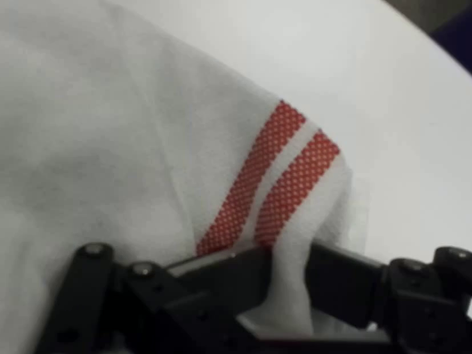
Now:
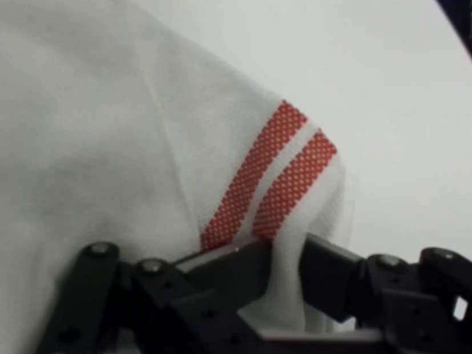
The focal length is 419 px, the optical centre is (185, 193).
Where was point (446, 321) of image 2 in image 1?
on the gripper
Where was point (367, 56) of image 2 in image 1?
[443, 198]
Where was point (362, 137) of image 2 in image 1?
hidden
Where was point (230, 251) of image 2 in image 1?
moved
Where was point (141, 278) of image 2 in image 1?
on the gripper
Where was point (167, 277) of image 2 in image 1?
on the gripper
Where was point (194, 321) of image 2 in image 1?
on the gripper
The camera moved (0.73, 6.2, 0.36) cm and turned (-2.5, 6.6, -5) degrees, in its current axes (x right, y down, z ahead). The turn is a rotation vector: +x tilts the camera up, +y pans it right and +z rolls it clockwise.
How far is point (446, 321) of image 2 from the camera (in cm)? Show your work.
Match in image 1: it moves with the camera, so can't triangulate
Depth ≈ 8.9 cm
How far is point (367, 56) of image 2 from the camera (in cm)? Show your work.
Match in image 1: (443, 198)
Lens distortion: small
Without the rotation = (443, 198) rotated by (2.5, -6.6, 5) degrees = (380, 199)
Disparity in y = 199 - 56 = 143 px
Pixels from centre = 199 - 193 = 6 px
Depth = (focal length × move down - pixels from centre × move ahead) / disparity = (419 × 6.2 - 6 × 0.36) / 143 = (2597.8 - 2.16) / 143 = 2595.64 / 143 = 18.2 cm
